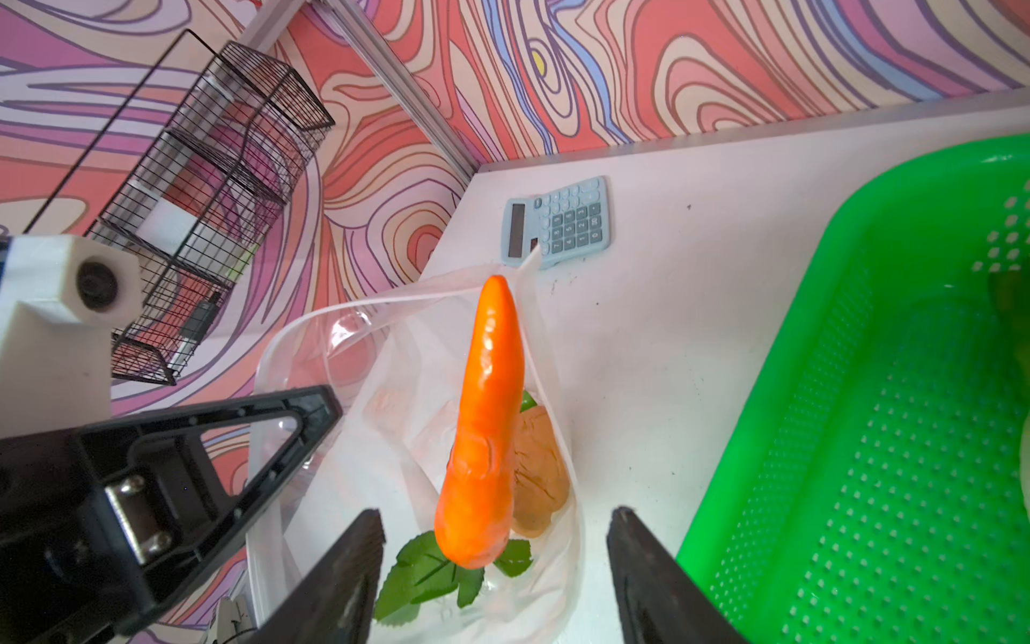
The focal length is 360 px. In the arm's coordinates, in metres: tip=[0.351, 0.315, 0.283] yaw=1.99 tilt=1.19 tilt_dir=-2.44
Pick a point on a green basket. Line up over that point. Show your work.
Green basket: at (836, 446)
Going straight down, the gripper lands at: (691, 573)
Error right in the image ≈ 0.117 m
Error up in the image ≈ 0.065 m
Image right, in the arm's axes = (cos(yaw), sin(yaw)) = (cos(1.99), sin(1.99)) = (-0.407, 0.913)
Image up, in the arm's axes = (-sin(yaw), cos(yaw)) = (-0.913, -0.407)
Move = error right × image right + error up × image up = 0.117 × (-0.407, 0.913) + 0.065 × (-0.913, -0.407) = (-0.107, 0.080) m
Goal = tip + move = (0.351, 0.315) + (-0.107, 0.080) = (0.244, 0.395) m
Distance to move = √((-0.107)² + 0.080²) = 0.134 m
Already lined up (within 0.02 m)? 0.134 ≥ 0.02, so no
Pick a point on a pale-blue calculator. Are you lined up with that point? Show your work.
Pale-blue calculator: at (554, 223)
Going straight down, the gripper lands at: (691, 573)
Error right in the image ≈ -0.054 m
Error up in the image ≈ 0.378 m
Image right, in the arm's axes = (cos(yaw), sin(yaw)) = (cos(1.99), sin(1.99)) = (-0.407, 0.913)
Image up, in the arm's axes = (-sin(yaw), cos(yaw)) = (-0.913, -0.407)
Move = error right × image right + error up × image up = -0.054 × (-0.407, 0.913) + 0.378 × (-0.913, -0.407) = (-0.323, -0.203) m
Goal = tip + move = (0.351, 0.315) + (-0.323, -0.203) = (0.028, 0.112) m
Distance to move = √((-0.323)² + (-0.203)²) = 0.381 m
Lined up (within 0.02 m)? 0.381 ≥ 0.02, so no
